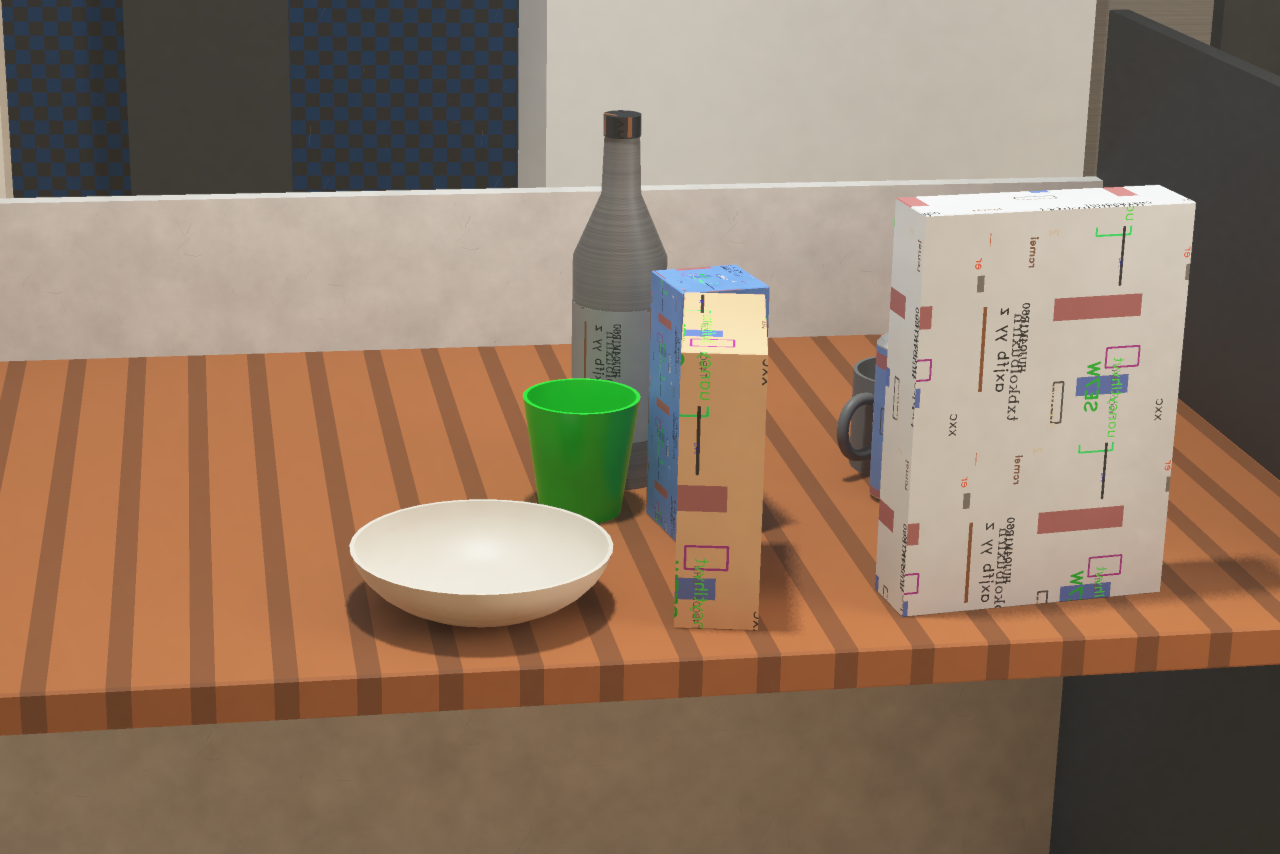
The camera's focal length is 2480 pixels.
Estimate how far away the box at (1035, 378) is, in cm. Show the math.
Real size: about 29.9 cm
Opposite edges: (1024, 604), (1046, 191)
Size in pixels = sqrt((1046 - 1024)^2 + (604 - 191)^2) = 414 px
Depth = focal length * real size / size in pixels = 2480 * 29.9 / 414 = 179.1 cm
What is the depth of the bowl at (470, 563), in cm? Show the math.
Real size: about 18.1 cm
Opposite edges: (354, 563), (608, 563)
Size in pixels = 608 - 354 = 254 px
Depth = focal length * real size / size in pixels = 2480 * 18.1 / 254 = 176.7 cm
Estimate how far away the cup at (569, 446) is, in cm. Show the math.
Real size: about 7.8 cm
Opposite edges: (529, 440), (629, 456)
Size in pixels = sqrt((629 - 529)^2 + (456 - 440)^2) = 101 px
Depth = focal length * real size / size in pixels = 2480 * 7.8 / 101 = 191.5 cm
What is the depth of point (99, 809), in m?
2.467
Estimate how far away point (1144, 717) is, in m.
2.383
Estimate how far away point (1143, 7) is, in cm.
407.3
